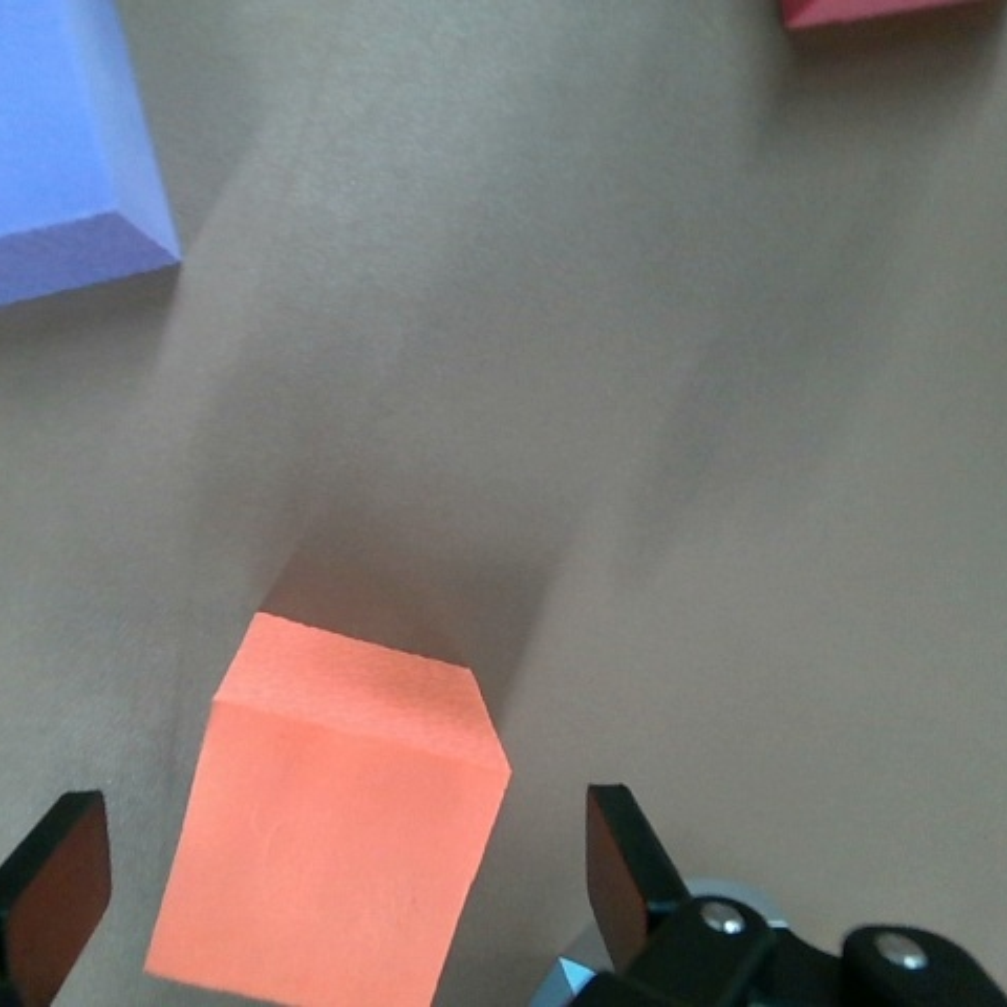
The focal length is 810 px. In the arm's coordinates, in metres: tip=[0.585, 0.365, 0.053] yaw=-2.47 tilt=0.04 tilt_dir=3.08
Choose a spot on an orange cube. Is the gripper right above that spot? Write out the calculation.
Orange cube: pixel (330, 840)
Going straight down, the gripper lands at: (347, 802)
Offset right in the image ≈ -0.004 m
Offset up in the image ≈ -0.006 m
Image right, in the arm's axes = (cos(yaw), sin(yaw)) = (cos(-2.47), sin(-2.47)) = (-0.783, -0.622)
Image up, in the arm's axes = (-sin(yaw), cos(yaw)) = (0.622, -0.783)
Move = offset right × image right + offset up × image up = -0.004 × (-0.783, -0.622) + (-0.006) × (0.622, -0.783) = (-0.001, 0.007) m
New position = tip + move = (0.585, 0.365) + (-0.001, 0.007) = (0.584, 0.372) m
Distance to move = √((-0.001)² + 0.007²) = 0.007 m
Lined up (within 0.02 m)? 0.007 < 0.02, so yes
